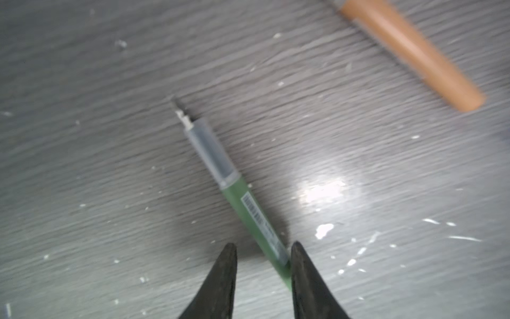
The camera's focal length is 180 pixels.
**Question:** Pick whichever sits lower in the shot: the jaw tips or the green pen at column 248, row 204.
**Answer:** In the shot, the jaw tips appear lower than the green pen at column 248, row 204.

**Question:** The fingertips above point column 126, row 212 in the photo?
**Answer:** No.

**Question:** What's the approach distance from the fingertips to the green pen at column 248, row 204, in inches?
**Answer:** Estimated 0.3 in.

